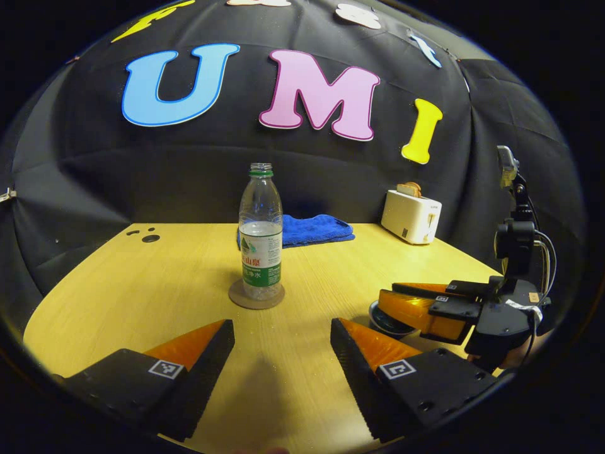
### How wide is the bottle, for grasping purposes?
6.0 centimeters.

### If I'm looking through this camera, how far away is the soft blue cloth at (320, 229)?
61.3 centimeters.

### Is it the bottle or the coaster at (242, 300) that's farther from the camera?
The coaster.

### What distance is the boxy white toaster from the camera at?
54.7 centimeters.

